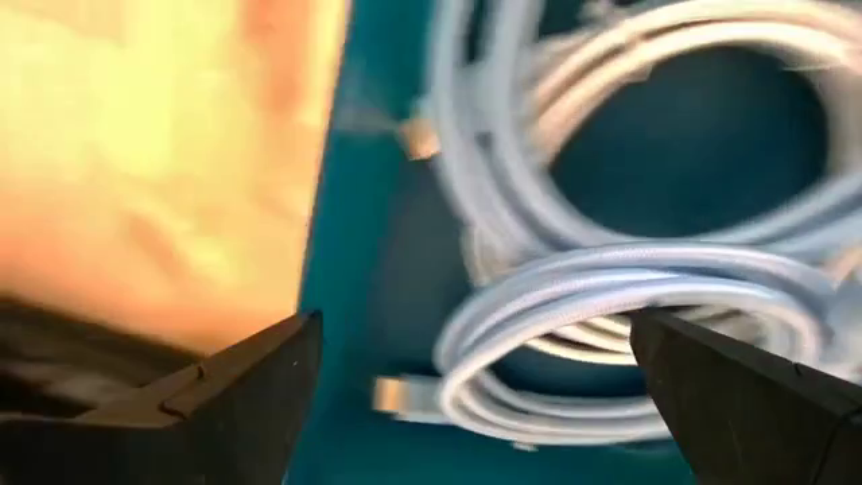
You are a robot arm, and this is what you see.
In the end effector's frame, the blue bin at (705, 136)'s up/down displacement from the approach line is 4.2cm up.
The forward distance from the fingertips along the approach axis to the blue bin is 4.0cm.
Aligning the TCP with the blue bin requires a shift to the right.
